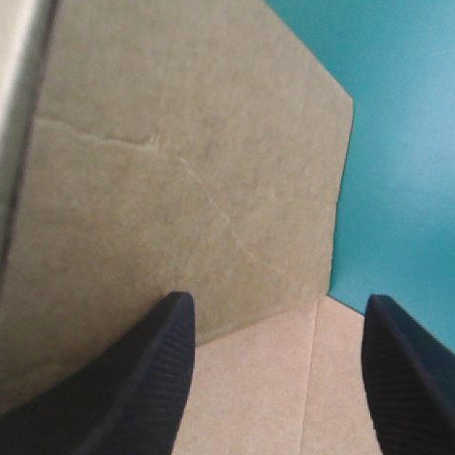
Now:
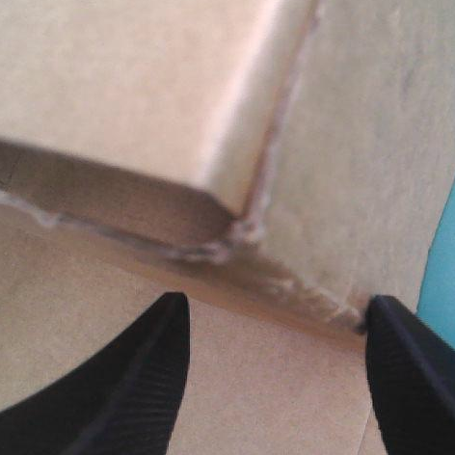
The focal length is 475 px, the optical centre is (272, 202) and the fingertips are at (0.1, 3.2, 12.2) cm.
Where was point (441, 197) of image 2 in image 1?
[335, 159]
